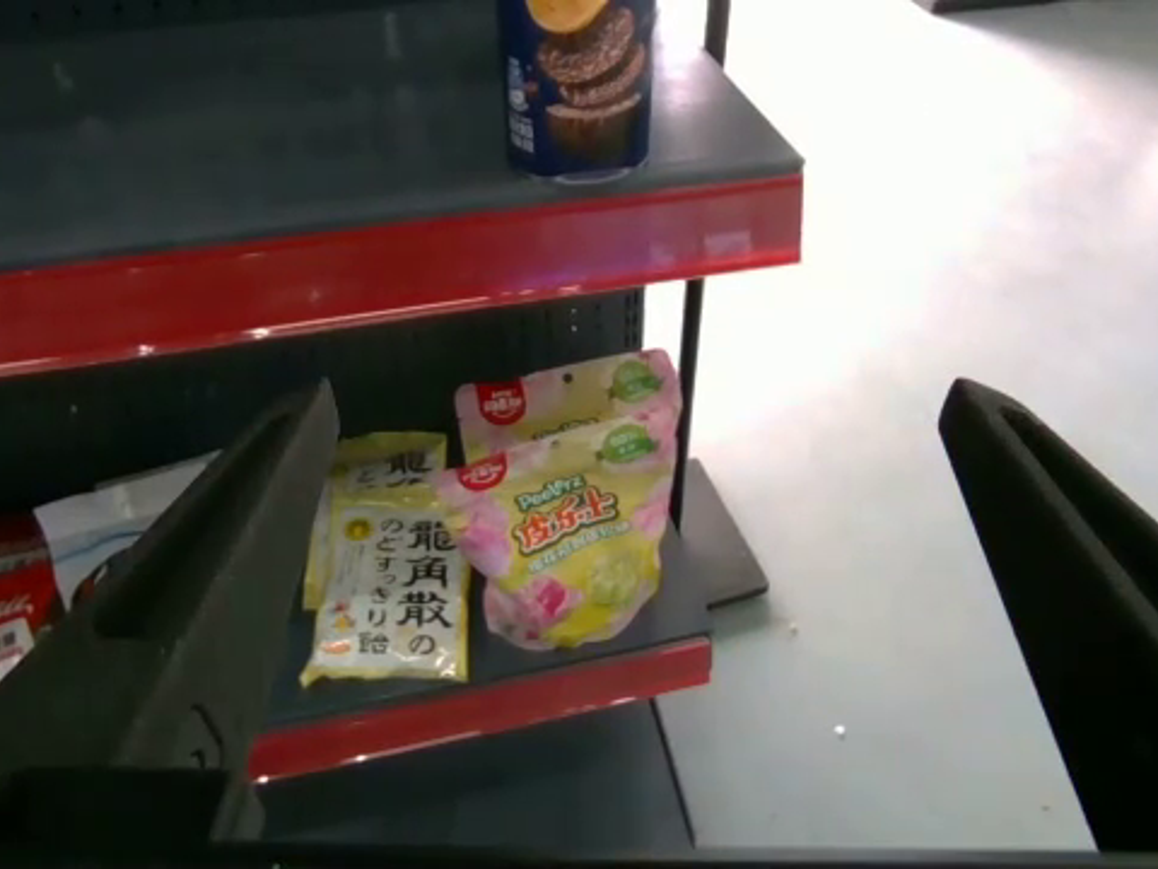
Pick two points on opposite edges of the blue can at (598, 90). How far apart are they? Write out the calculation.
Real size ≈ 6.2 cm
Edges: (507, 90), (650, 90)
Size in the image = 650 − 507 = 143 px
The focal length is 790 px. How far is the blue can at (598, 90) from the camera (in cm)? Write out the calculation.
Distance = focal length × real size ÷ size in the image = 790 × 6.2 ÷ 143 = 34.3 cm
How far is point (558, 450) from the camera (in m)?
0.568
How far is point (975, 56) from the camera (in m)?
2.882
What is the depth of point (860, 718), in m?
1.223
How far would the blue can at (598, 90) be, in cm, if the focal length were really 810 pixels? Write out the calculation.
Distance = focal length × real size ÷ size in the image = 810 × 6.2 ÷ 143 = 35.1 cm
